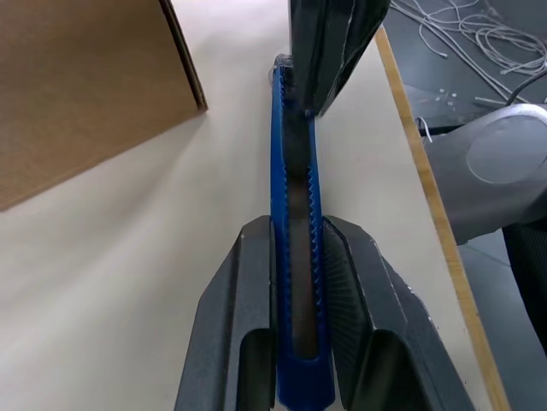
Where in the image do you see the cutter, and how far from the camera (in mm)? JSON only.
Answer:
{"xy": [295, 172], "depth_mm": 104}

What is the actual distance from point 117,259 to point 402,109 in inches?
4.74

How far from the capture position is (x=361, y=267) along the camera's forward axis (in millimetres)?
69

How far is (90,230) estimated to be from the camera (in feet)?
0.391

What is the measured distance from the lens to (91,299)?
10.7 cm

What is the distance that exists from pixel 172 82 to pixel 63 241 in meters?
0.069

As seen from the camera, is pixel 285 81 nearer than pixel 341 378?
No

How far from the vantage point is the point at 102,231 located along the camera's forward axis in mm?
118

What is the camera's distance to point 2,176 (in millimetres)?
113

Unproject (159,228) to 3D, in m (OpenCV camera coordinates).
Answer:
(-0.040, 0.008, 0.116)

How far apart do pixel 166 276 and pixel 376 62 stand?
0.124 m

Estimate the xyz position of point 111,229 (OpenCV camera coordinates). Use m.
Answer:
(-0.057, 0.008, 0.118)

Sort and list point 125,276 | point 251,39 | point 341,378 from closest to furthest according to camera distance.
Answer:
1. point 341,378
2. point 125,276
3. point 251,39

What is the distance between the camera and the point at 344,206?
11.6 centimetres

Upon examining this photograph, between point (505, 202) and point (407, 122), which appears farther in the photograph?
point (505, 202)

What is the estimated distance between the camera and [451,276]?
0.102m

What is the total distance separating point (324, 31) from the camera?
3.99 inches

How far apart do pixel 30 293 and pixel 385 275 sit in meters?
0.114
